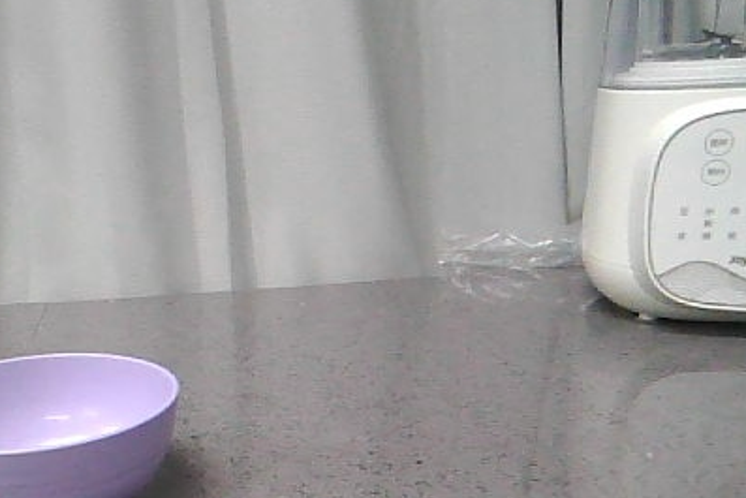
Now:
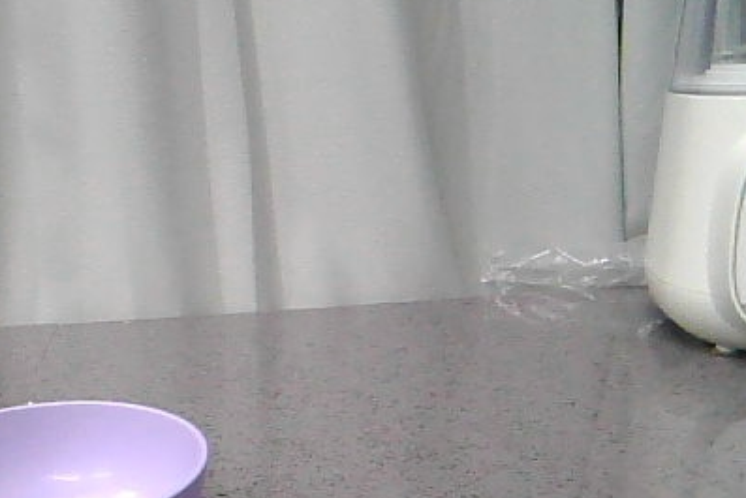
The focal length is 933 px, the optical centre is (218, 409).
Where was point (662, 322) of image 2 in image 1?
[598, 297]
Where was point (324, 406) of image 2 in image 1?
[287, 368]
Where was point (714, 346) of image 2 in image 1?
[638, 315]
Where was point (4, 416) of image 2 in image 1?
[5, 365]
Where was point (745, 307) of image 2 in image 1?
[659, 278]
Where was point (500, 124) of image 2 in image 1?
[454, 119]
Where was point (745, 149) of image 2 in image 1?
[656, 137]
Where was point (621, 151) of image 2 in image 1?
[563, 142]
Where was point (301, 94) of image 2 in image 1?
[271, 91]
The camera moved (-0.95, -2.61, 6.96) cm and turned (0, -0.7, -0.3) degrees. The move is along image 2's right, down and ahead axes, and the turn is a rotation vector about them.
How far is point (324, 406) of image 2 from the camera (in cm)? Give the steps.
Same point in image 1: (287, 368)
Lens distortion: small
Without the rotation = (287, 368) rotated by (0, 0.7, 0.3) degrees = (299, 368)
Shift in y = 368 - 406 = -38 px
Pixels from centre = 368 - 409 = -41 px
Depth = (focal length · move down - pixels from centre · move ahead) / shift = (933 · (-2.61) - (-41) · 6.96) / (-38) = (-2435.13 - (-285.36)) / (-38) = -2149.77 / (-38) = 56.6 cm
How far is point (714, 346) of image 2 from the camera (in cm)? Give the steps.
Same point in image 1: (638, 315)
Lens distortion: small
Without the rotation = (638, 315) rotated by (0, 0.7, 0.3) degrees = (652, 317)
Shift in x = 652 - 714 = -62 px
Pixels from centre = 652 - 218 = 434 px
Depth = (focal length · move right - pixels from centre · move ahead) / shift = (933 · (-0.95) - 434 · 6.96) / (-62) = (-886.35 - 3020.64) / (-62) = -3906.99 / (-62) = 63.0 cm
